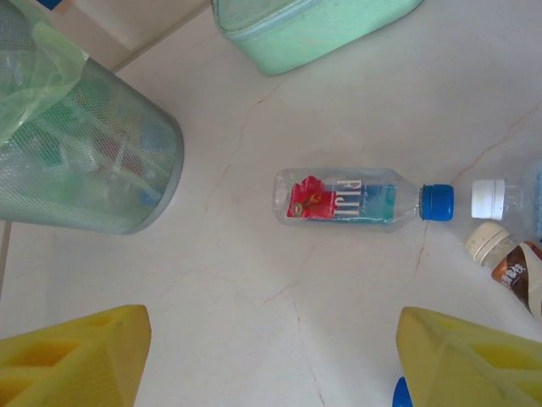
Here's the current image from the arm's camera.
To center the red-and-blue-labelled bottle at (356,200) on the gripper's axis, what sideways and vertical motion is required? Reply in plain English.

It's 2.8 inches to the right and 2.2 inches down in the gripper's frame.

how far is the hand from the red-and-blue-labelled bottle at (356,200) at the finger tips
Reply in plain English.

The red-and-blue-labelled bottle at (356,200) is 8.3 inches away.

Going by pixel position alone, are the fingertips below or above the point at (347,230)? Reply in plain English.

In the picture, the fingertips are below the point at (347,230).

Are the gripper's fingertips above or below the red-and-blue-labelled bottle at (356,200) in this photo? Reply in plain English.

In the photo, the gripper's fingertips are below the red-and-blue-labelled bottle at (356,200).

